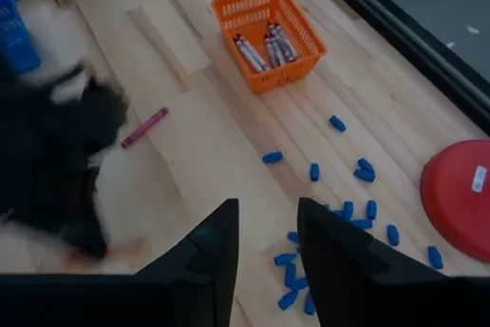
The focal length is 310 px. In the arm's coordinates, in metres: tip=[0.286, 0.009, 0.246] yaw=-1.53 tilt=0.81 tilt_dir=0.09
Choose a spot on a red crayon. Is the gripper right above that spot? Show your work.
Red crayon: pixel (162, 112)
Going straight down, the gripper lands at: (257, 275)
Error right in the picture ≈ -0.127 m
Error up in the picture ≈ 0.209 m
Picture right, in the arm's axes = (cos(yaw), sin(yaw)) = (cos(-1.53), sin(-1.53)) = (0.041, -0.999)
Picture up, in the arm's axes = (-sin(yaw), cos(yaw)) = (0.999, 0.041)
Move = error right * picture right + error up * picture up = -0.127 * (0.041, -0.999) + 0.209 * (0.999, 0.041) = (0.204, 0.135) m
Goal = tip + move = (0.286, 0.009) + (0.204, 0.135) = (0.490, 0.144) m
Length of the move = sqrt(0.204^2 + 0.135^2) = 0.245 m
Lined up (within 0.02 m)? 0.245 >= 0.02, so no
